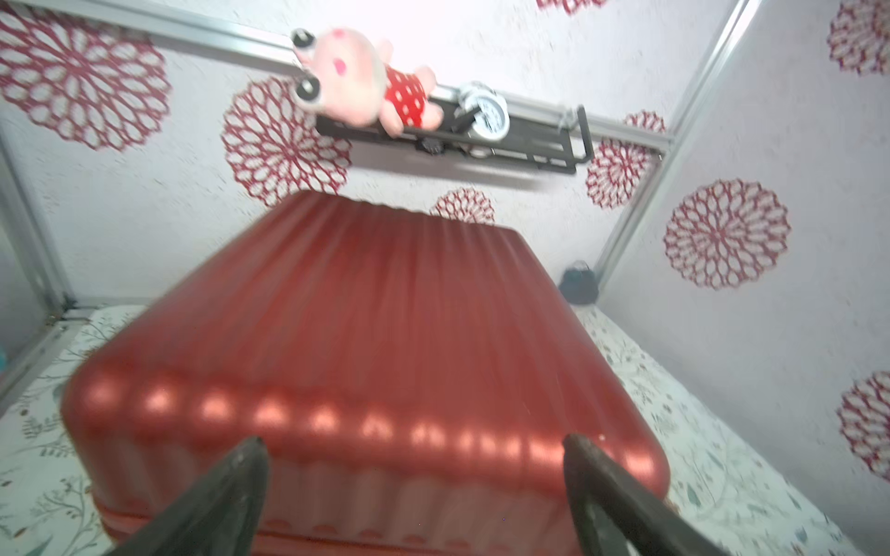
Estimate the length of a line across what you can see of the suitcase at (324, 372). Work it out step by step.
Real span ≈ 36.2 cm
Opposite edges: (76, 372), (614, 374)
Span in pixels = sqrt((614 - 76)^2 + (374 - 372)^2) = 538 px
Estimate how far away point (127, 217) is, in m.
0.51
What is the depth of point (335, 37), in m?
0.35
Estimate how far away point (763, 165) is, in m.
0.58
